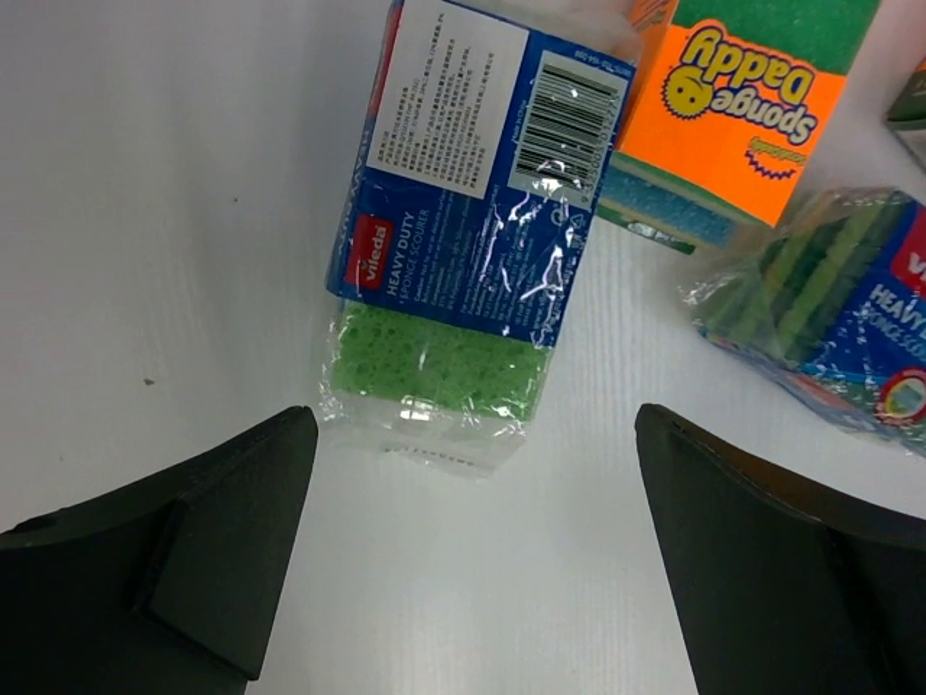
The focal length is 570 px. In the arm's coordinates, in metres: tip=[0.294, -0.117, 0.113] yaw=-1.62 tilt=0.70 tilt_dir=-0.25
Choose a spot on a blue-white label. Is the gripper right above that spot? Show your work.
Blue-white label: at (489, 133)
Where the gripper would land: (455, 384)
Gap right in the picture ≈ 0.009 m
Gap up in the picture ≈ 0.078 m
Picture right, in the arm's axes = (cos(yaw), sin(yaw)) = (cos(-1.62), sin(-1.62)) = (-0.049, -0.999)
Picture up, in the arm's axes = (-sin(yaw), cos(yaw)) = (0.999, -0.049)
Move = gap right × picture right + gap up × picture up = 0.009 × (-0.049, -0.999) + 0.078 × (0.999, -0.049) = (0.077, -0.013) m
Target = tip + move = (0.294, -0.117) + (0.077, -0.013) = (0.371, -0.130) m
Distance to move = √(0.077² + (-0.013)²) = 0.078 m
Lined up (within 0.02 m)? 0.078 ≥ 0.02, so no
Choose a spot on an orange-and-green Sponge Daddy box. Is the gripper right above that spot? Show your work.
Orange-and-green Sponge Daddy box: at (741, 78)
Where the gripper would land: (455, 384)
Gap right in the picture ≈ 0.098 m
Gap up in the picture ≈ 0.100 m
Picture right, in the arm's axes = (cos(yaw), sin(yaw)) = (cos(-1.62), sin(-1.62)) = (-0.049, -0.999)
Picture up, in the arm's axes = (-sin(yaw), cos(yaw)) = (0.999, -0.049)
Move = gap right × picture right + gap up × picture up = 0.098 × (-0.049, -0.999) + 0.100 × (0.999, -0.049) = (0.095, -0.103) m
Target = tip + move = (0.294, -0.117) + (0.095, -0.103) = (0.389, -0.220) m
Distance to move = √(0.095² + (-0.103)²) = 0.140 m
Lined up (within 0.02 m)? 0.140 ≥ 0.02, so no
